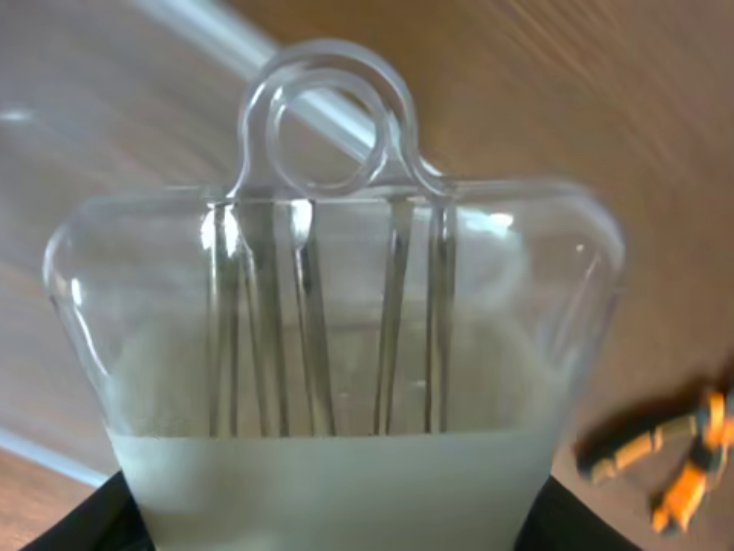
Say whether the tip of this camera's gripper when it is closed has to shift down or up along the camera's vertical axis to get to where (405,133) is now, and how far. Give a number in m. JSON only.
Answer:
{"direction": "up", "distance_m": 0.111}

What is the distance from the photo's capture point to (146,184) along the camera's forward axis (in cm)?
25.7

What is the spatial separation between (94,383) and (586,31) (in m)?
0.344

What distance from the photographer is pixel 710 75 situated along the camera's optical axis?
28.9cm

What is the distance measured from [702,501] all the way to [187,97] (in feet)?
1.538

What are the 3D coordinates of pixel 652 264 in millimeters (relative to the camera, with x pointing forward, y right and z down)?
(324, 178, -7)

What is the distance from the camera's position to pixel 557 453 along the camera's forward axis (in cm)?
36.6

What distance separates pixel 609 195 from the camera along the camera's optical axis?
0.303 meters

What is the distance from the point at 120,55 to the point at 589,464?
39.6cm

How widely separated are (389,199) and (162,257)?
0.128 m

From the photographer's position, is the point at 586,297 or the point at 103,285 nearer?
the point at 103,285

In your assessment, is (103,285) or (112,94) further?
(103,285)

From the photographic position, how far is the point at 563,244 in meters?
0.309

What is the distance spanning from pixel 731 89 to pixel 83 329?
39.4cm

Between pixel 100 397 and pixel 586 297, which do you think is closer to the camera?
pixel 100 397

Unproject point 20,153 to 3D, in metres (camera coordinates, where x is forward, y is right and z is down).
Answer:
(0.242, -0.180, -0.063)

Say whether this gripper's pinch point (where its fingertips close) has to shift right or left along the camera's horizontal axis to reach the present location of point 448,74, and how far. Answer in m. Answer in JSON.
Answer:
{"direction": "right", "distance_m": 0.051}

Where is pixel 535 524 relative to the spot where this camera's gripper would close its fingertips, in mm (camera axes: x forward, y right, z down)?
(-28, 30, -2)

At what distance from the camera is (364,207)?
0.907 feet

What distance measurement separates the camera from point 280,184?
269 mm

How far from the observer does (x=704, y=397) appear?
0.363 meters

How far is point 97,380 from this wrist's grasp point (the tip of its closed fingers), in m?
0.253

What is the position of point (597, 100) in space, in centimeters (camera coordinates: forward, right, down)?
(28.2, 12.6, -9.7)

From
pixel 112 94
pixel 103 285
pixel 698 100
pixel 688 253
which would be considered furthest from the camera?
pixel 688 253

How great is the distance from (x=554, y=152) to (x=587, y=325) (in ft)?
0.382

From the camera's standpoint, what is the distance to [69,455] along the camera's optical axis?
0.306 meters

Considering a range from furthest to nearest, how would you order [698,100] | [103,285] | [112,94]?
1. [698,100]
2. [103,285]
3. [112,94]
